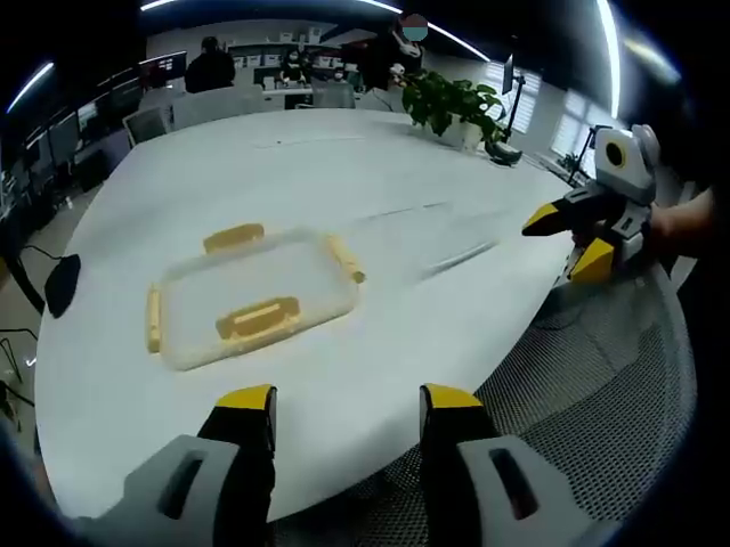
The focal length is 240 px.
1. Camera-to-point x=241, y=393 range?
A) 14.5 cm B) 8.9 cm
B
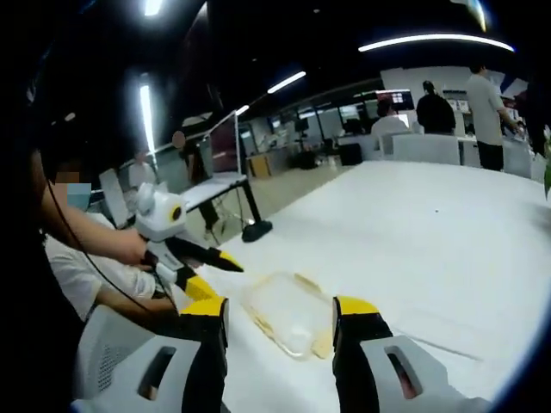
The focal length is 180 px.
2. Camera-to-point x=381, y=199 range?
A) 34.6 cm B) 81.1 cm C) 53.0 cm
C
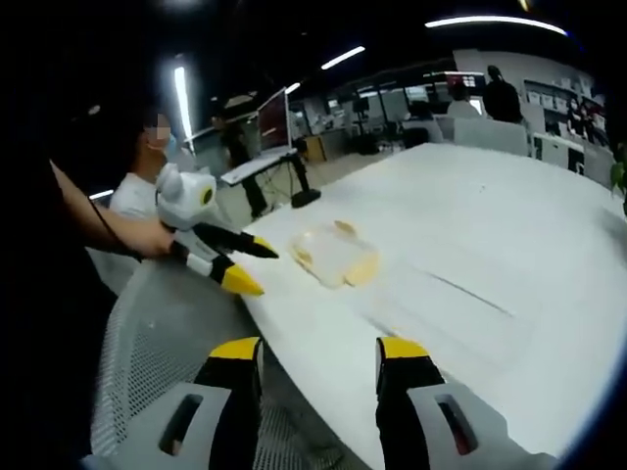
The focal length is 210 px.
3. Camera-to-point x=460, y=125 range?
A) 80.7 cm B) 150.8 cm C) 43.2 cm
A
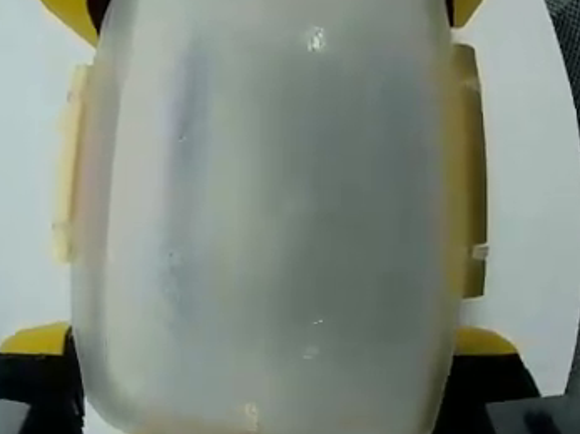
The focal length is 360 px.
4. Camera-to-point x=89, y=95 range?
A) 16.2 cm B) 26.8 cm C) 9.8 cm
C
